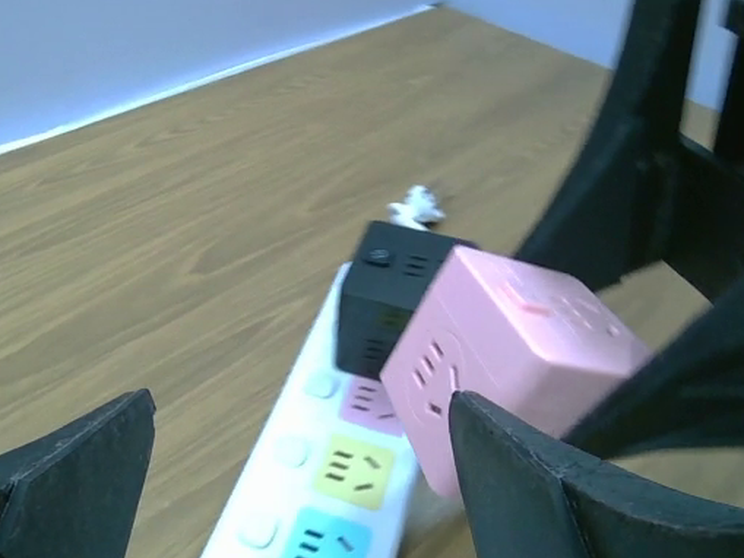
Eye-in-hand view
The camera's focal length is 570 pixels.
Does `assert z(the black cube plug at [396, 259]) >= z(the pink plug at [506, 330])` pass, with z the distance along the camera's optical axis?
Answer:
yes
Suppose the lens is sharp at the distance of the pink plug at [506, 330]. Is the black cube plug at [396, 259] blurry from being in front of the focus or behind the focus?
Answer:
behind the focus
